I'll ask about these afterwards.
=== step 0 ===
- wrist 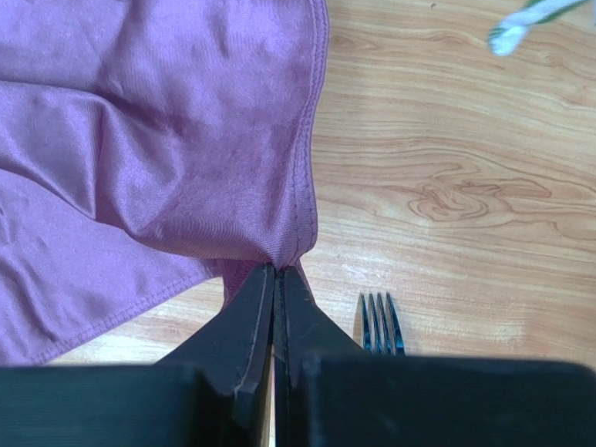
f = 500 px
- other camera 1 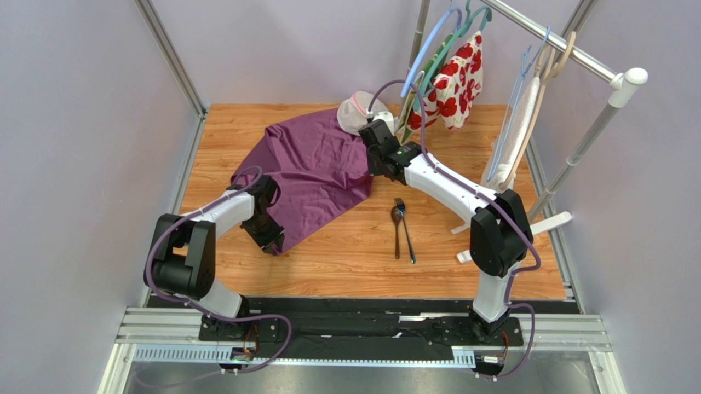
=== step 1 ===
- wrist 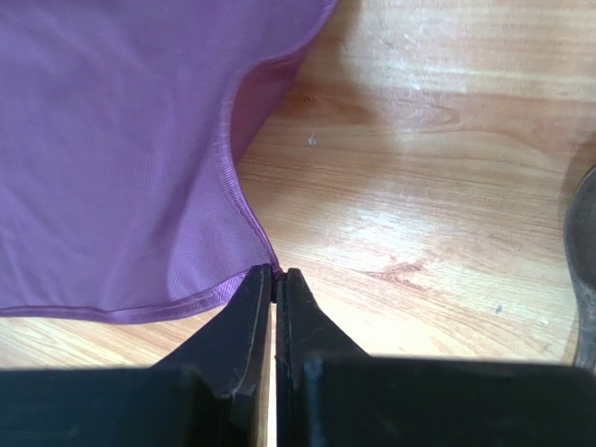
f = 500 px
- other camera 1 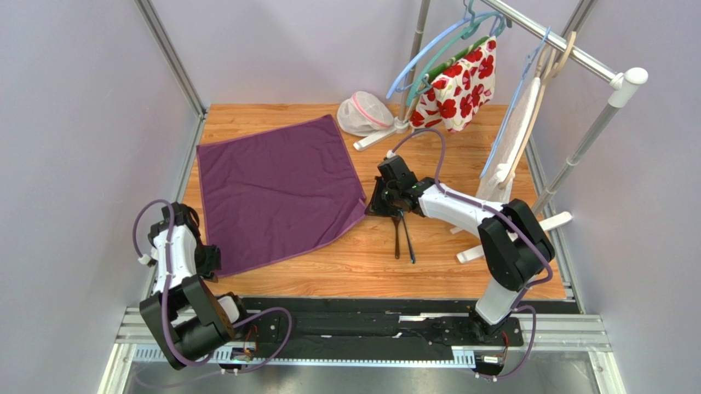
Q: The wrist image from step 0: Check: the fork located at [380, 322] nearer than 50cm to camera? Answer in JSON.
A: {"value": true}
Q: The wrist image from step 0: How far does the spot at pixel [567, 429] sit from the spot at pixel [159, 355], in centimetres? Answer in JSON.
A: {"value_cm": 27.7}
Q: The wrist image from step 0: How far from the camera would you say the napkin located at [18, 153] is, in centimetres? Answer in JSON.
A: {"value_cm": 26.2}
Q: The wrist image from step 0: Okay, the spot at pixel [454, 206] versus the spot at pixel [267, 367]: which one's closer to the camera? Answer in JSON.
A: {"value": "spot at pixel [267, 367]"}
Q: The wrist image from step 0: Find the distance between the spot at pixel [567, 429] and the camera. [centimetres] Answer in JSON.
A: {"value_cm": 3.2}
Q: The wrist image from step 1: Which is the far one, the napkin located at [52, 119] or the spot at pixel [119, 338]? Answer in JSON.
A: {"value": "spot at pixel [119, 338]"}
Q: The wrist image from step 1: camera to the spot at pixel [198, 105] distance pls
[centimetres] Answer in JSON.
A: {"value_cm": 20.7}
